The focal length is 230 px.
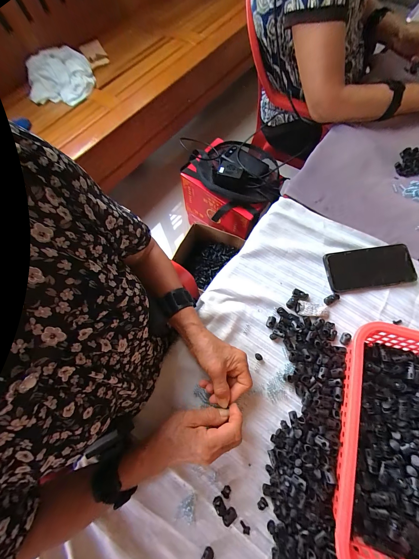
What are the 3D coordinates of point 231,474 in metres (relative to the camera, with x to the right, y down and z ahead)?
(0.033, 0.286, 0.343)

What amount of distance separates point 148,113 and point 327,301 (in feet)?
2.709

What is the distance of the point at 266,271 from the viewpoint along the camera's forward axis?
0.446 m

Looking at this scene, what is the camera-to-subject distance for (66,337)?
20.0 centimetres

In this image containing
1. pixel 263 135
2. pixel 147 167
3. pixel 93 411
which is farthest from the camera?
pixel 147 167

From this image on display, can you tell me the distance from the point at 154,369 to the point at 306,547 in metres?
0.298

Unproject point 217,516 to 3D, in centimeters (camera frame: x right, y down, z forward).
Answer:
(1.2, 33.5, 32.9)

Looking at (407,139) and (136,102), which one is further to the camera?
(136,102)

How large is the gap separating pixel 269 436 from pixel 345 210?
0.442 meters

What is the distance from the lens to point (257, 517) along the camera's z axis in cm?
32.7

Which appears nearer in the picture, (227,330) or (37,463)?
(37,463)

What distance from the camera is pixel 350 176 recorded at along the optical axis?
50.6cm

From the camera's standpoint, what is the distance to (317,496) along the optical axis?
31.4cm

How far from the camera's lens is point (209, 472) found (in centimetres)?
34.4

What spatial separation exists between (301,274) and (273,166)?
0.472 meters

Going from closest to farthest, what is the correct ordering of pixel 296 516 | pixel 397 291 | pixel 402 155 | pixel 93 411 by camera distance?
pixel 93 411, pixel 296 516, pixel 397 291, pixel 402 155

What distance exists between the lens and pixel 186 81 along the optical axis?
95.1cm

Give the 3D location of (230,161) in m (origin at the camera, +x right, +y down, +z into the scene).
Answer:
(0.063, -0.363, 0.719)

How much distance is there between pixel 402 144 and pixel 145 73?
2.631 ft

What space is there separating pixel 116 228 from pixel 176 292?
0.481 ft

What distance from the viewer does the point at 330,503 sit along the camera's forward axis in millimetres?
314

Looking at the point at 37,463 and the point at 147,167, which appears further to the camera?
the point at 147,167

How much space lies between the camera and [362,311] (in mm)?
419
